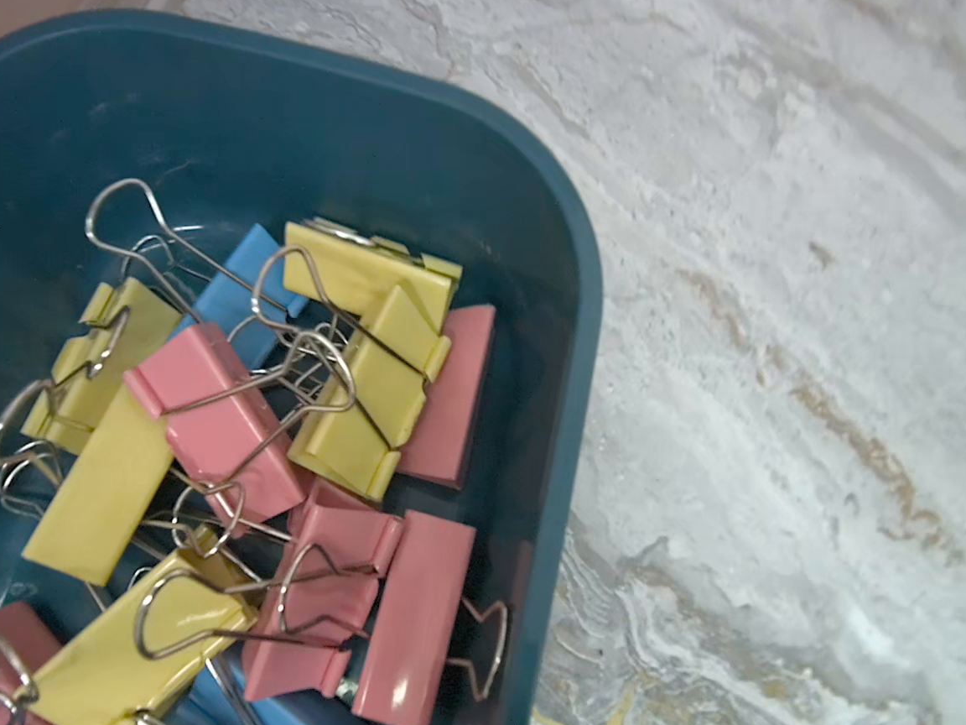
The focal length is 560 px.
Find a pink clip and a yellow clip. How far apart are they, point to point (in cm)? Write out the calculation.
Pink clip: pixel (434, 458), depth: about 16.2 cm
Yellow clip: pixel (82, 395), depth: about 16.7 cm
Gap across the image: about 10.6 cm
Depth gap = 16.7 - 16.2 = 0.5 cm
Total distance = sqrt(gap across the image^2 + depth gap^2) = sqrt(10.6^2 + 0.5^2) = 10.6 cm
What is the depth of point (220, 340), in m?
0.152
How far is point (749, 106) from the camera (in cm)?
20.8
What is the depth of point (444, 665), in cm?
15.6
